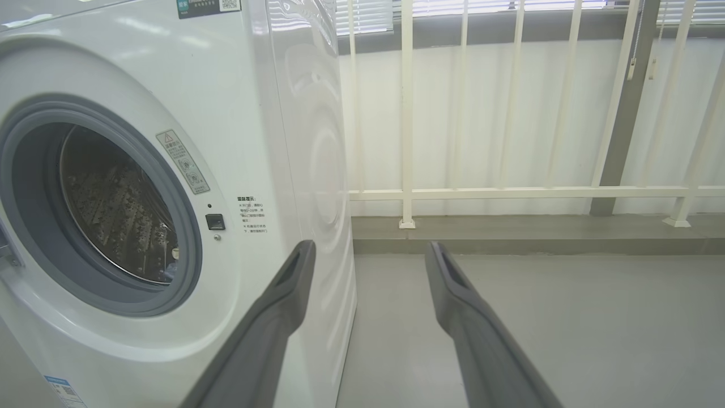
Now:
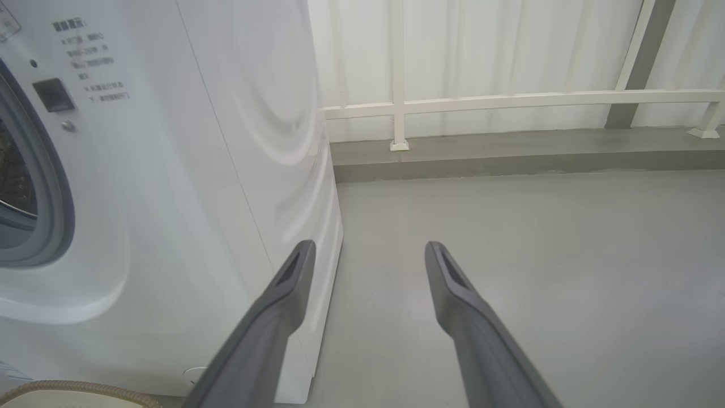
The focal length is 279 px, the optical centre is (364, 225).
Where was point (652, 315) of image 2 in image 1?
[622, 387]
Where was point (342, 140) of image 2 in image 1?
[358, 215]
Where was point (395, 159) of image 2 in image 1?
[403, 236]
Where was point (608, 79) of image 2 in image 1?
[584, 177]
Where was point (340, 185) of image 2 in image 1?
[356, 255]
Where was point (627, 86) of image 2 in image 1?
[601, 183]
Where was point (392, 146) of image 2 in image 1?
[400, 224]
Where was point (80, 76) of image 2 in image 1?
[243, 220]
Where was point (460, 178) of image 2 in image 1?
[460, 255]
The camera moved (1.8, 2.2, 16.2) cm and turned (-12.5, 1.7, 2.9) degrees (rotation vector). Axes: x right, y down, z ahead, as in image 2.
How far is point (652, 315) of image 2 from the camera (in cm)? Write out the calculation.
In image 1: (622, 387)
Lens distortion: too large to triangulate
Depth by eye: about 52.2 cm
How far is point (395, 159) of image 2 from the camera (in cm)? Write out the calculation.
In image 1: (403, 236)
Lens distortion: small
Corrected for the turn = (403, 236) rotated by (12.5, -1.7, -2.9) degrees = (394, 173)
Shift in y = 173 - 159 = 14 px
Pixels from centre = 173 - 225 = -52 px
Depth = (focal length * move down - pixels from centre * move ahead) / shift = (279 * 2.2 - (-52) * 16.2) / 14 = (613.8 - (-842.4)) / 14 = 1456.2 / 14 = 104.0 cm
